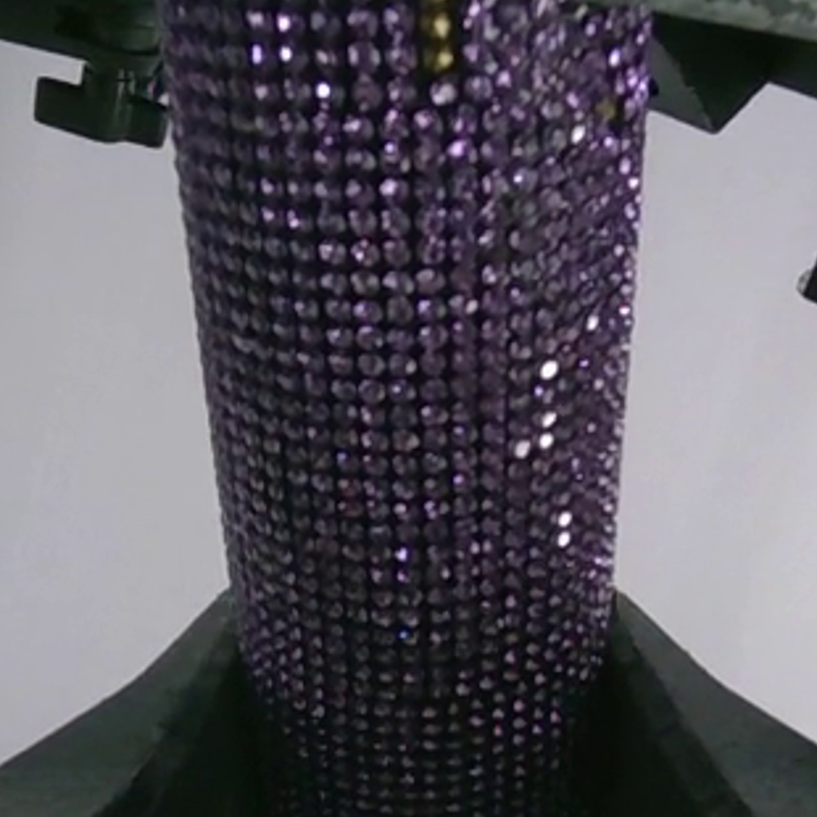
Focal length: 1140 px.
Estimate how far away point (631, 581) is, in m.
0.702
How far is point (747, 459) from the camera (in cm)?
69.0
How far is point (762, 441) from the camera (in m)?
0.687
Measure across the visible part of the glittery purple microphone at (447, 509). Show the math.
True span ≈ 3.6 cm
Edges: (222, 509), (612, 509)
Span in pixels = 612 − 222 = 390 px
